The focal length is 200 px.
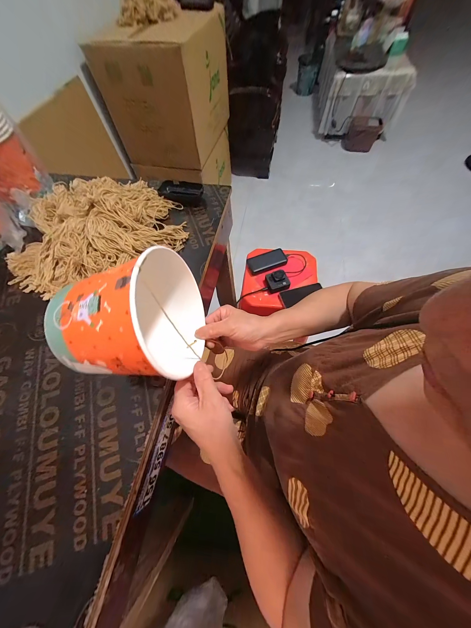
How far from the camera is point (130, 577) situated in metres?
0.43

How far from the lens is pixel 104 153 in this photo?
41.14 inches

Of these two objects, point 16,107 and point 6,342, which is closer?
point 6,342

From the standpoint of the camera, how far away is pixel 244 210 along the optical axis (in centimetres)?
176.1

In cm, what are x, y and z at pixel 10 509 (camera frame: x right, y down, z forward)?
(-28.4, 24.6, 25.8)

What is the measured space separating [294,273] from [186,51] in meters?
1.00

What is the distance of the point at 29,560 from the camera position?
0.23m

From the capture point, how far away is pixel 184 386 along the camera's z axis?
0.921 feet

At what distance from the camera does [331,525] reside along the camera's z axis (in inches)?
6.95

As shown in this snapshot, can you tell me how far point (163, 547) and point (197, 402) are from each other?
1.819 feet

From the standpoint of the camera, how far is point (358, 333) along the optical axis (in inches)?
11.33

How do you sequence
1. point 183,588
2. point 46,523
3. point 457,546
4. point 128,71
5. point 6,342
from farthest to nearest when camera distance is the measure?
point 128,71 → point 183,588 → point 6,342 → point 46,523 → point 457,546

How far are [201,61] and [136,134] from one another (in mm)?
417

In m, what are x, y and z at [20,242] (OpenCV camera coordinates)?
(-0.460, -0.152, 0.437)

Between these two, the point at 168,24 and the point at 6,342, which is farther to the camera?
the point at 168,24

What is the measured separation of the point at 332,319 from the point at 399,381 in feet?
0.63

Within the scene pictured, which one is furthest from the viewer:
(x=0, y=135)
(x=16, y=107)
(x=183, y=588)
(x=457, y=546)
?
(x=16, y=107)

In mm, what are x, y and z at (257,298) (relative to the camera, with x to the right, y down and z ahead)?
(86, -58, 783)

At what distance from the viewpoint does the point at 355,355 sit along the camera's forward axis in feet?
0.85

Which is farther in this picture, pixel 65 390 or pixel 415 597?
pixel 65 390

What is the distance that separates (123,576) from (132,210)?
0.76 m

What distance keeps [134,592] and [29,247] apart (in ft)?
2.41

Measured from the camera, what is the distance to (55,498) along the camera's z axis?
0.26 metres
